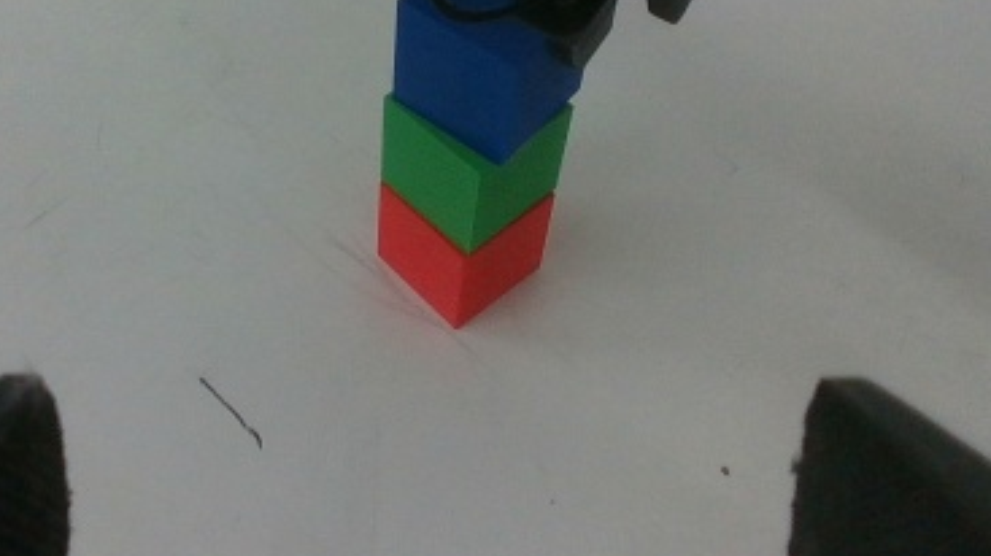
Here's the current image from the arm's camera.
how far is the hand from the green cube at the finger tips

around 32.6 cm

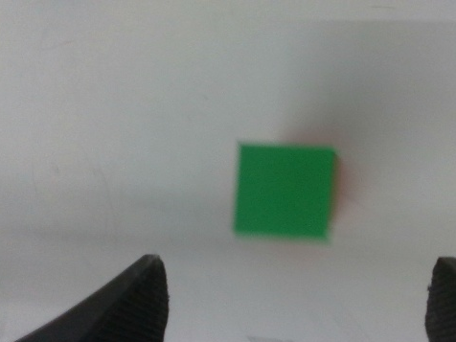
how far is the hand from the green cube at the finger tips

around 9.9 cm

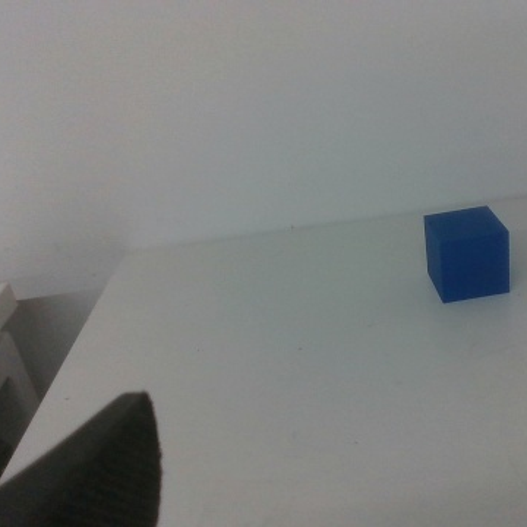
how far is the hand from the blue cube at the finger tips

around 36.6 cm

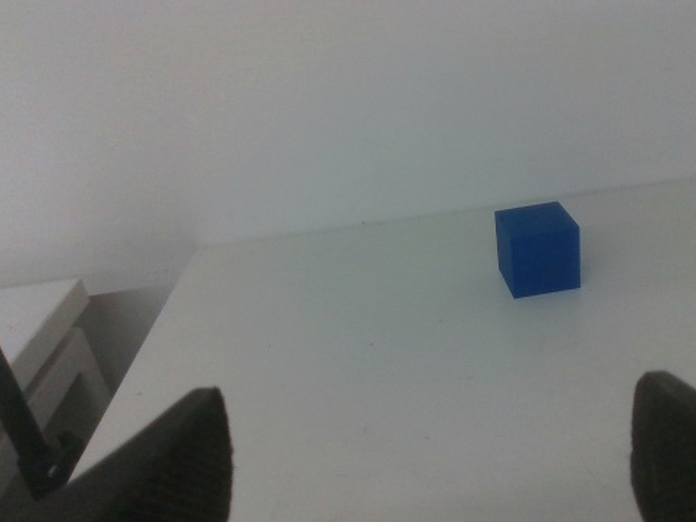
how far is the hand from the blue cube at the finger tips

around 36.7 cm

